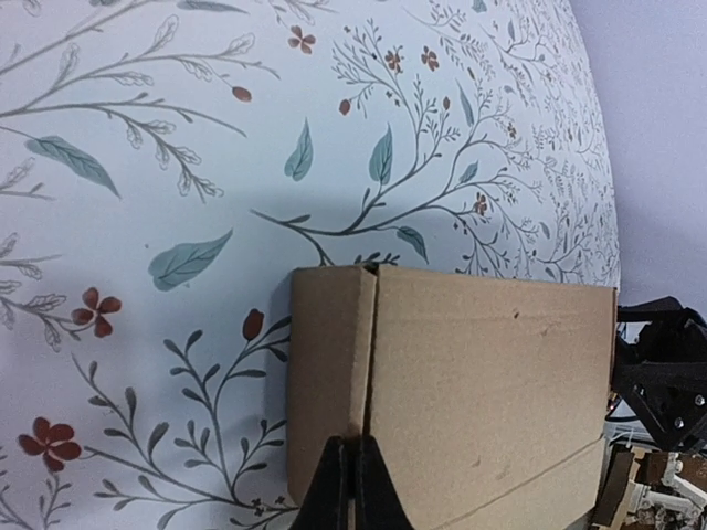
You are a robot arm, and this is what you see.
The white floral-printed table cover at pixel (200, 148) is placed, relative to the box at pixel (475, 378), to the left in this shot.
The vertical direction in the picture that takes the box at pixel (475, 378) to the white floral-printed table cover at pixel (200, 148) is up.
